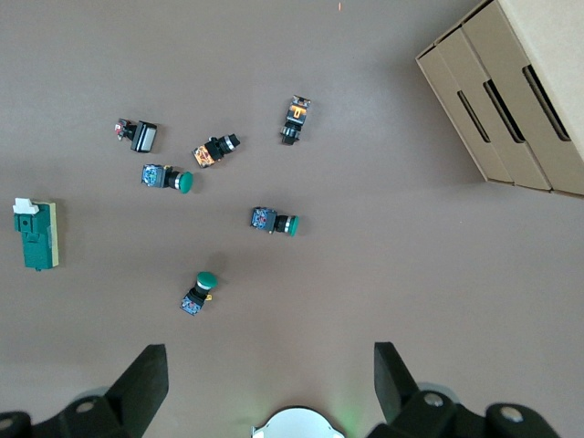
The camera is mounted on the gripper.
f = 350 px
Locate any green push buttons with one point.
x=275, y=223

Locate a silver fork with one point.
This image doesn't seem to have a silver fork in it.

